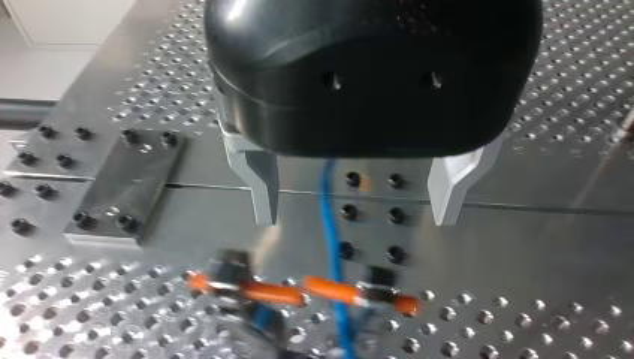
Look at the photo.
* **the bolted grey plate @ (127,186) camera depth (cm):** 31.3
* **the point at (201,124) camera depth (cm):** 36.0
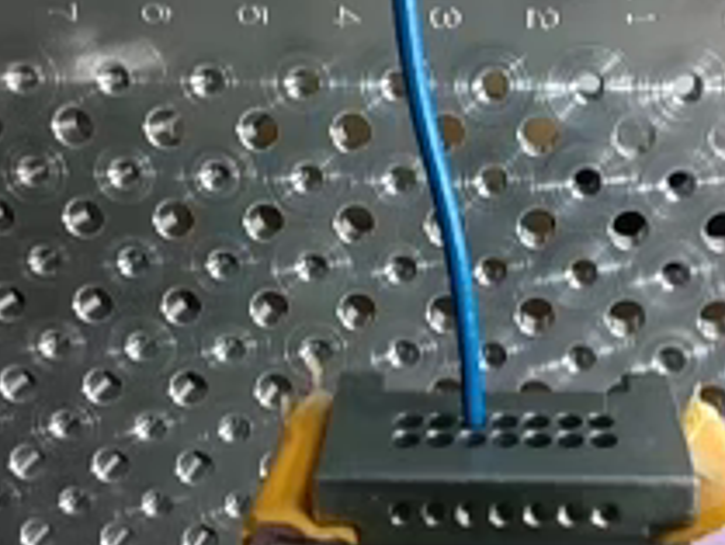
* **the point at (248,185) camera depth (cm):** 23.2
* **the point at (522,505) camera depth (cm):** 9.4
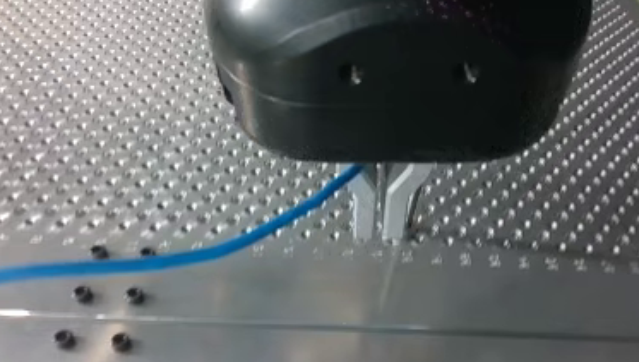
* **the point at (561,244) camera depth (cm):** 36.1
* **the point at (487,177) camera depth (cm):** 40.8
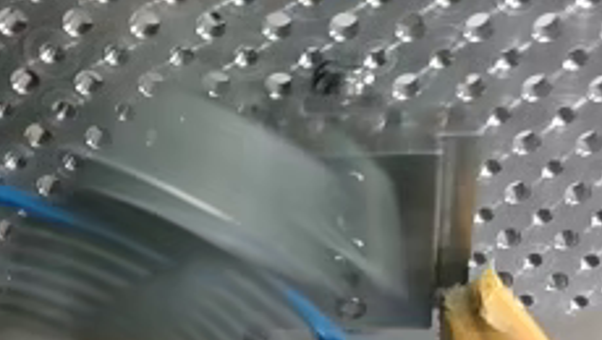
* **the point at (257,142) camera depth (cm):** 26.2
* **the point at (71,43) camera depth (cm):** 24.4
